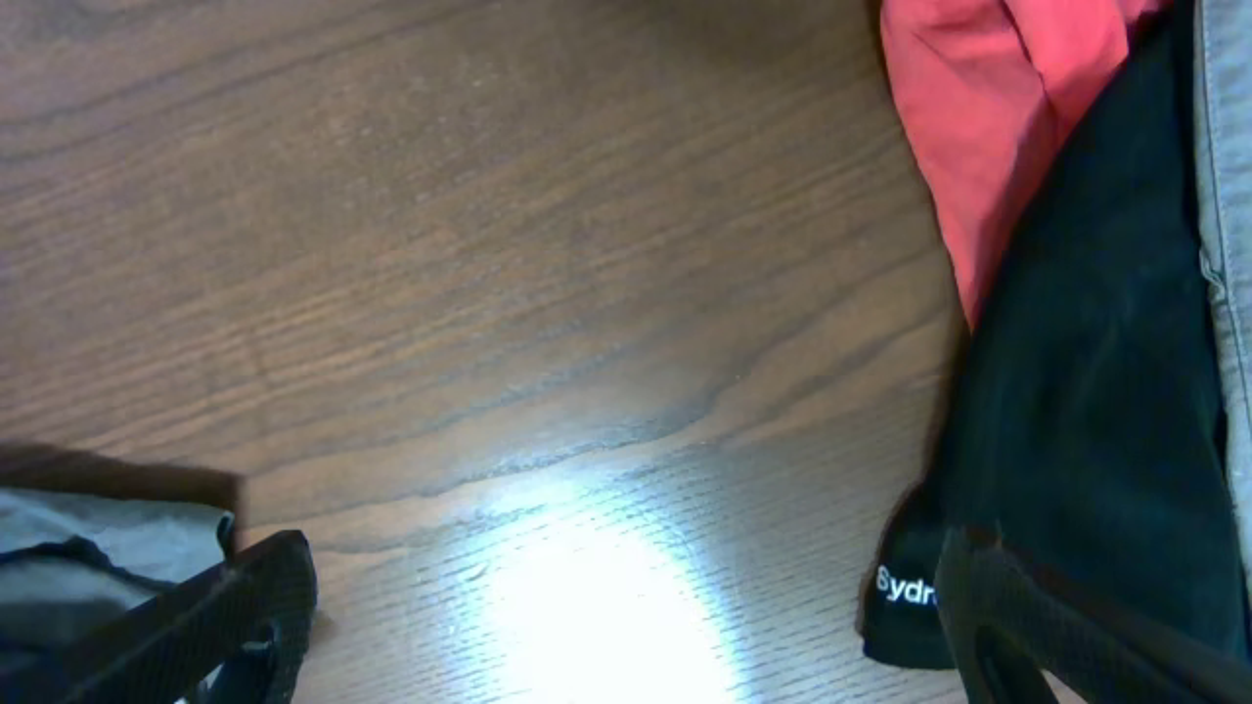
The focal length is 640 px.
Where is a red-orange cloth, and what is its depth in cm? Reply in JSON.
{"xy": [1002, 65], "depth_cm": 22.2}
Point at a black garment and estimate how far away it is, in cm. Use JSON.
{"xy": [1076, 468], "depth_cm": 23.4}
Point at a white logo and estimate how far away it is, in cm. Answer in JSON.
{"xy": [914, 589], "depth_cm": 25.0}
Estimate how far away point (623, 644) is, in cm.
27.0
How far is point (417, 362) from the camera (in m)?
0.255
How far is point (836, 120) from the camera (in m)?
0.236
